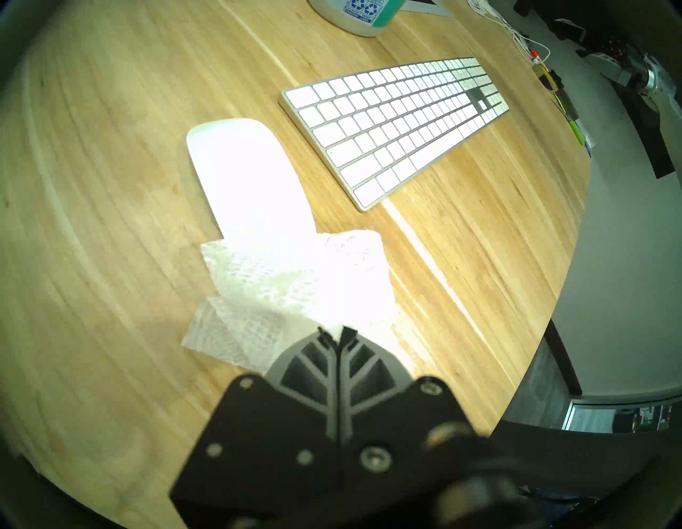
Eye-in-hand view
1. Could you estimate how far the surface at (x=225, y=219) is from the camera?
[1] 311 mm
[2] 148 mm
2
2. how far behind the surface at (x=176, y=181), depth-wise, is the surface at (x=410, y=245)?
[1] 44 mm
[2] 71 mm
2
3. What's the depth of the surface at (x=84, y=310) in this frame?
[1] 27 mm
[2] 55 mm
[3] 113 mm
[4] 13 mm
3
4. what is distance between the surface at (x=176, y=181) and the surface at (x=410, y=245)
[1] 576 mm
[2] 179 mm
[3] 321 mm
2
